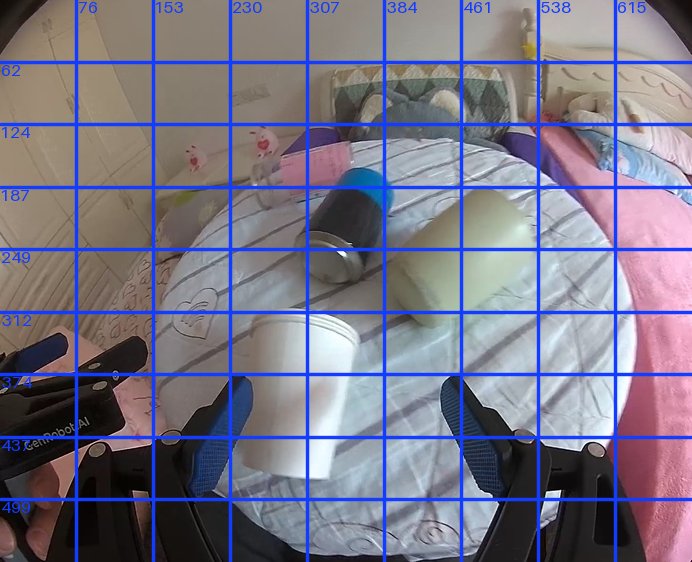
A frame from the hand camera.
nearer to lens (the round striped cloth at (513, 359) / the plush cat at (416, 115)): The round striped cloth
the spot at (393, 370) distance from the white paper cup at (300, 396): 8.0 centimetres
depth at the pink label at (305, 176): 33.4 centimetres
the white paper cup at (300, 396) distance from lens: 13.9 centimetres
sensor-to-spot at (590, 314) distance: 17.9 centimetres
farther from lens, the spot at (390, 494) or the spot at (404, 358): The spot at (404, 358)
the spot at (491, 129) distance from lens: 81.2 centimetres
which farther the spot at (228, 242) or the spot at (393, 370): The spot at (228, 242)
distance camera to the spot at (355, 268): 23.8 centimetres
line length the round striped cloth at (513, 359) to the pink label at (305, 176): 29.7 centimetres
